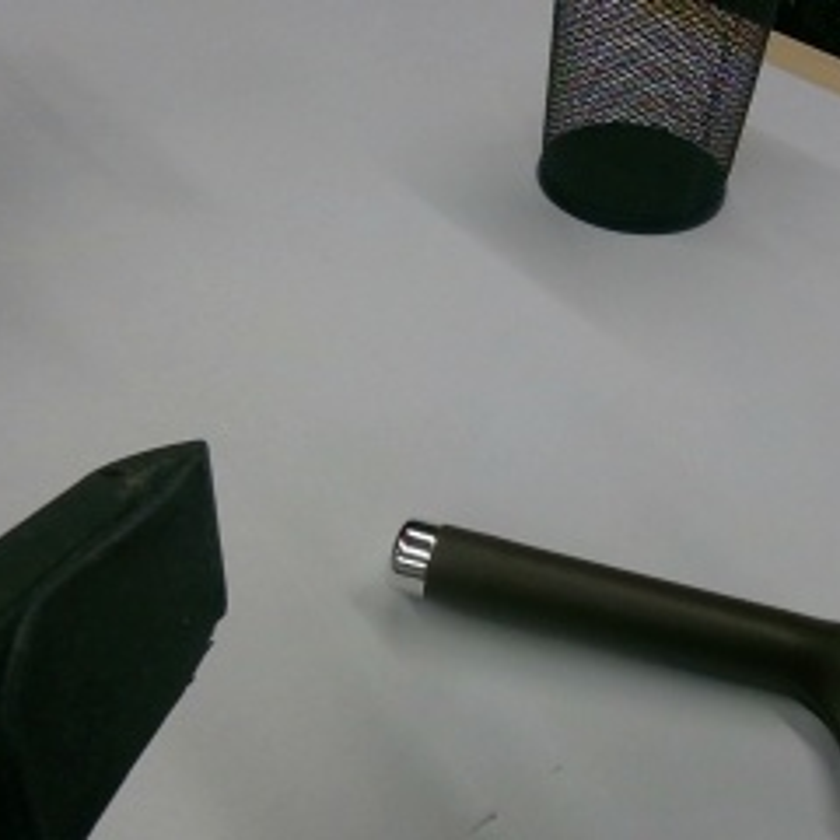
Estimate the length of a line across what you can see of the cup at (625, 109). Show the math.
Physical size ≈ 7.5 cm
Edge pixels: (548, 102), (744, 121)
Size in the image = √((744 − 548)² + (121 − 102)²) = 197 px
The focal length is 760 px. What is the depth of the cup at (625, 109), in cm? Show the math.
Distance = focal length × physical size ÷ size in the image = 760 × 7.5 ÷ 197 = 28.9 cm
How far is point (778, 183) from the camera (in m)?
0.344
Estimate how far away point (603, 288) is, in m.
0.285
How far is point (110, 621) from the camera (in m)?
0.065
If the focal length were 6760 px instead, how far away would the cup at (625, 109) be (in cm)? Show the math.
Distance = focal length × physical size ÷ size in the image = 6760 × 7.5 ÷ 197 = 257.4 cm
